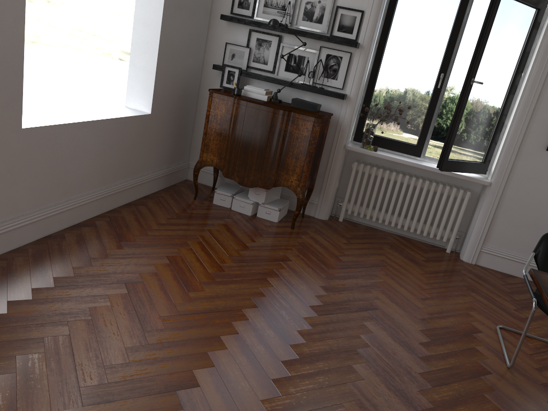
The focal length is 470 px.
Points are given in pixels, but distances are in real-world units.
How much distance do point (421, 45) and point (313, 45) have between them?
1.13 metres

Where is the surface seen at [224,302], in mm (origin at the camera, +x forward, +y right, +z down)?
(3336, -348, 606)

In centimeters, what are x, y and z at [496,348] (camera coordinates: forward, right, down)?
(350, 164, 98)

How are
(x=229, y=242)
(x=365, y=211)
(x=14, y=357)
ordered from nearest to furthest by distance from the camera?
(x=14, y=357) < (x=229, y=242) < (x=365, y=211)

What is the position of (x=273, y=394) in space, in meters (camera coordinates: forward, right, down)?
(2.55, 0.00, 0.96)

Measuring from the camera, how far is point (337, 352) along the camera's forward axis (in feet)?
9.95

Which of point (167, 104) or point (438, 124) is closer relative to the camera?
point (167, 104)

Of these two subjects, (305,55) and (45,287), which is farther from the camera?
(305,55)

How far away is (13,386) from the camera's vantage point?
7.33ft

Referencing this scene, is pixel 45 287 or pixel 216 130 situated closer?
pixel 45 287

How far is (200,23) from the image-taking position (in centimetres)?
515

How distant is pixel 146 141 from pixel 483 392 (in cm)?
366

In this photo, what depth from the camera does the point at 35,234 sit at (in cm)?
360

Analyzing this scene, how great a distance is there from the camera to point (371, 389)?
2758mm

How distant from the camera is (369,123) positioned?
17.0 feet

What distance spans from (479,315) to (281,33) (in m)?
3.44

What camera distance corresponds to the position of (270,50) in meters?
5.17

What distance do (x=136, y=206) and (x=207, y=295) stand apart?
1.73 metres

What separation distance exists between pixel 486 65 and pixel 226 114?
2552mm

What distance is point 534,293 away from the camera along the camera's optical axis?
11.3ft

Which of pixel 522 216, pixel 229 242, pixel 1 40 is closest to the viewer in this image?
pixel 1 40

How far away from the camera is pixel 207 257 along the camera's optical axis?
13.0 ft

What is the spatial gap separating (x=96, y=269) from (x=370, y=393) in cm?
205
